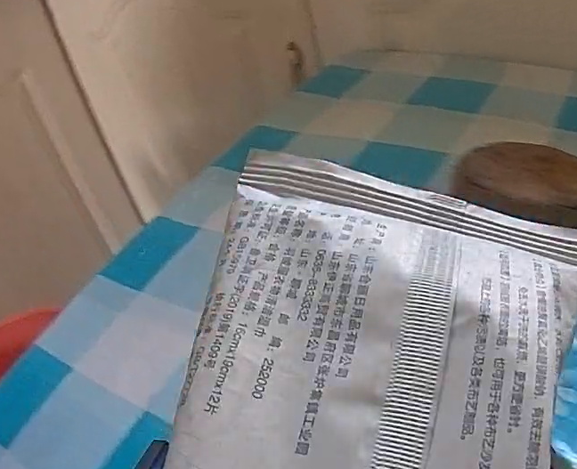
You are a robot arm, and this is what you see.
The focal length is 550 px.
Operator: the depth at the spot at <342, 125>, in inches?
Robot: 15.5
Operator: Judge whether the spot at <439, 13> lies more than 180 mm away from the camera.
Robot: yes
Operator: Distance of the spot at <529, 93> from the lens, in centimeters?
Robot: 38.0
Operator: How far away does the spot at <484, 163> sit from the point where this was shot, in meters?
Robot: 0.257
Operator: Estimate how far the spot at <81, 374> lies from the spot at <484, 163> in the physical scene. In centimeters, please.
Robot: 22.7
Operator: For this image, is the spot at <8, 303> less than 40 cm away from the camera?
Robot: no
